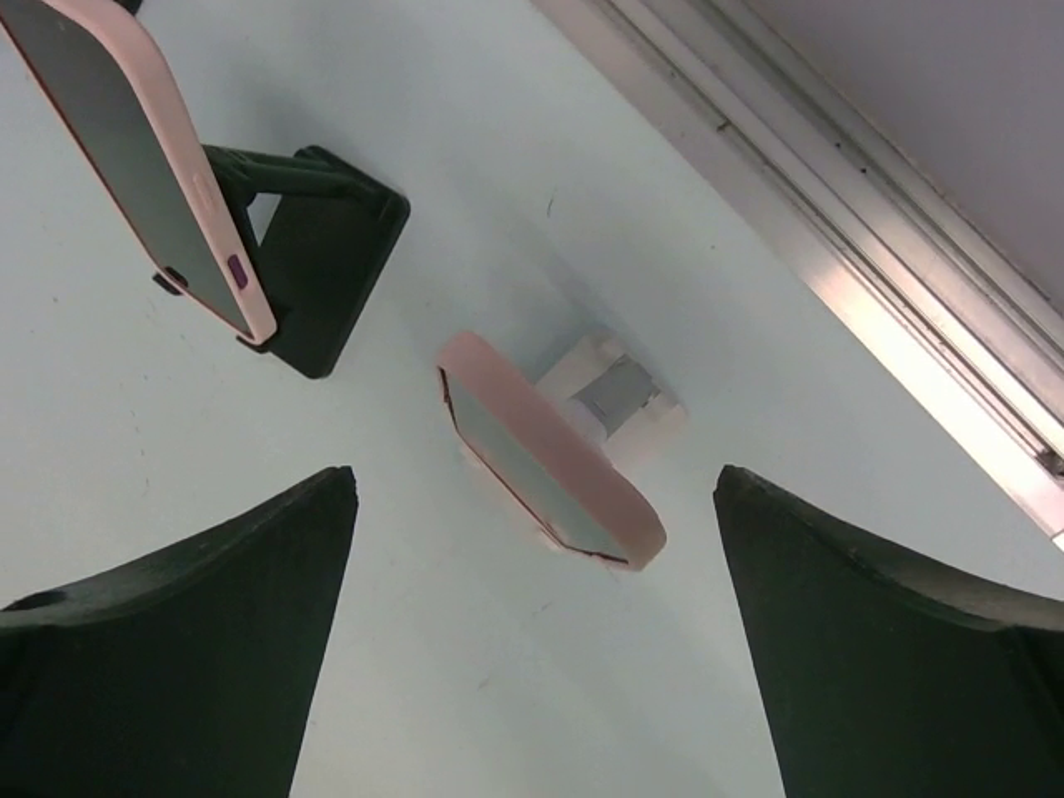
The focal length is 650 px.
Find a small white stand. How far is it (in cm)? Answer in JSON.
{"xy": [625, 399], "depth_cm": 32.4}
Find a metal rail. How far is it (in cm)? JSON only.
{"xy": [865, 281], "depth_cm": 30.6}
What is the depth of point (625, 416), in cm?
32.5
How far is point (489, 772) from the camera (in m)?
0.374
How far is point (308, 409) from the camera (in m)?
0.377
